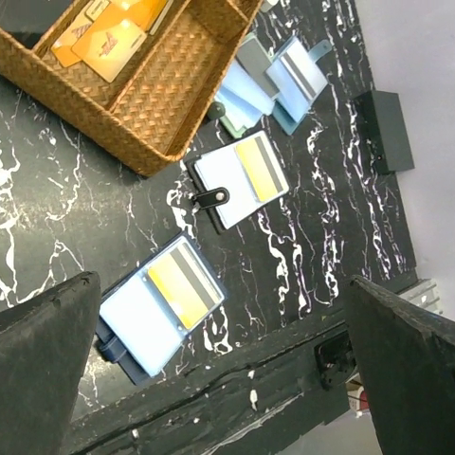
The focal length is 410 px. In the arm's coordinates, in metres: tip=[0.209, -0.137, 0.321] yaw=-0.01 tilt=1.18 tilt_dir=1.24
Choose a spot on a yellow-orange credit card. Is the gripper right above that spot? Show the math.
Yellow-orange credit card: pixel (179, 289)
Where the gripper would land: (24, 297)
Error right in the picture ~ 0.163 m
Error up in the picture ~ 0.013 m
Picture right, in the arm's axes = (cos(yaw), sin(yaw)) = (cos(-0.01), sin(-0.01)) = (1.000, -0.010)
Picture up, in the arm's axes = (-sin(yaw), cos(yaw)) = (0.010, 1.000)
Move = error right * picture right + error up * picture up = 0.163 * (1.000, -0.010) + 0.013 * (0.010, 1.000) = (0.163, 0.011) m
New position = tip + move = (0.209, -0.137) + (0.163, 0.011) = (0.372, -0.126) m
Length of the move = sqrt(0.163**2 + 0.011**2) = 0.163 m
Lined up (within 0.02 m)? 0.163 >= 0.02, so no
